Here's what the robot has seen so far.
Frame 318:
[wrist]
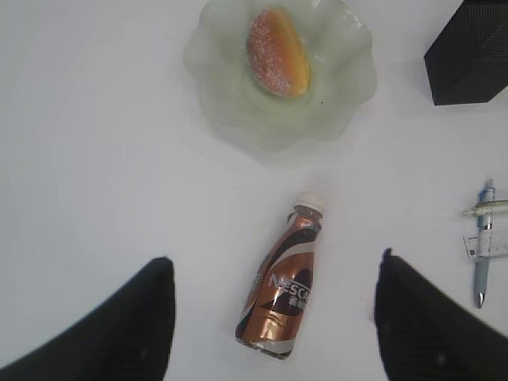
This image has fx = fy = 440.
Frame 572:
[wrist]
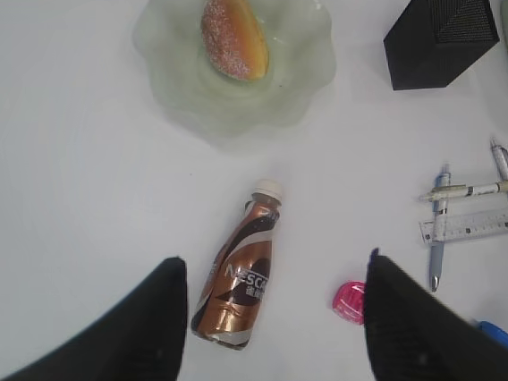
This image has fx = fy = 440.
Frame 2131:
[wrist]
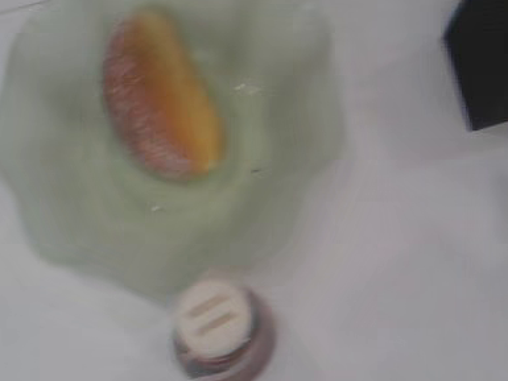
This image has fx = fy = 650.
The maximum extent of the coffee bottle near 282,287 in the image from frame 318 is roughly 153 millimeters.
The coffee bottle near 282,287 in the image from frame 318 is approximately 54 millimeters in width.
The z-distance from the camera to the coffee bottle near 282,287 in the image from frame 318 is 420 millimeters.
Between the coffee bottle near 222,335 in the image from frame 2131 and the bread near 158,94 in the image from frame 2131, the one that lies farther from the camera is the bread.
